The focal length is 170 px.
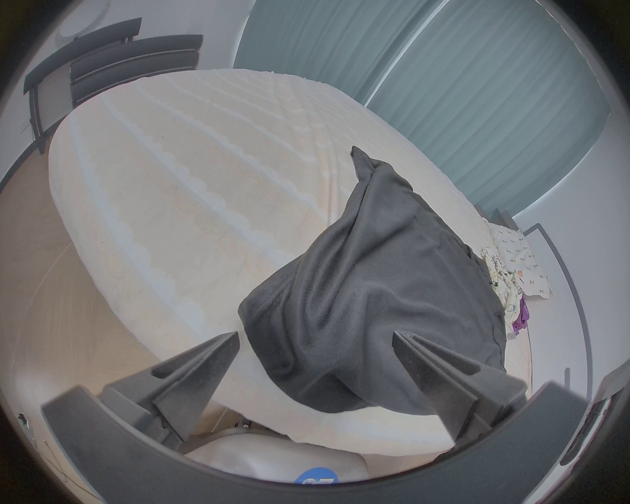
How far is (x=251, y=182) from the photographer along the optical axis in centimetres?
16.5

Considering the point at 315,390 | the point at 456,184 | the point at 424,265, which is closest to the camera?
the point at 315,390

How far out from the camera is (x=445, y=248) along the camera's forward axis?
0.968ft

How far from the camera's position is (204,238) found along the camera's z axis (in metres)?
0.12

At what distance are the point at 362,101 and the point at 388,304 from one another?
5.504 feet

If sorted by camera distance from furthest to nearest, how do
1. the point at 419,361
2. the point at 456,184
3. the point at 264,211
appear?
the point at 456,184, the point at 264,211, the point at 419,361

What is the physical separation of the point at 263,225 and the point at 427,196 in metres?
0.48

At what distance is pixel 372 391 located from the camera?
10.5 cm

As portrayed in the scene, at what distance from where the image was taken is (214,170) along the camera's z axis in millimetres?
152

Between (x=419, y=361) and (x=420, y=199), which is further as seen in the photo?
(x=420, y=199)

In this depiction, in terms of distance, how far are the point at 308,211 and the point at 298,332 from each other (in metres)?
0.12

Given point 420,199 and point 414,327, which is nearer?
point 414,327

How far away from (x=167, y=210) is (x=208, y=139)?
0.398 feet

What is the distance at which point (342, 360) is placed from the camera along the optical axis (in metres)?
0.11

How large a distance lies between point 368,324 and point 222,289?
11.8 centimetres

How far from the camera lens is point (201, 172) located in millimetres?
144

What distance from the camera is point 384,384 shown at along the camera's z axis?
0.11 metres

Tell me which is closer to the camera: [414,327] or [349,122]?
[414,327]

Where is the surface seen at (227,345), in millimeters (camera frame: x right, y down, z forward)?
(-47, 51, 79)

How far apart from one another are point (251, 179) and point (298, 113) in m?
0.27

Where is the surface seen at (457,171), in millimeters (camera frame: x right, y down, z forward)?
(1286, -723, 1152)

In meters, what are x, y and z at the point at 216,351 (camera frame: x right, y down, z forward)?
(-0.048, 0.049, 0.069)

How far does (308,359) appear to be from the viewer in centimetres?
10.0
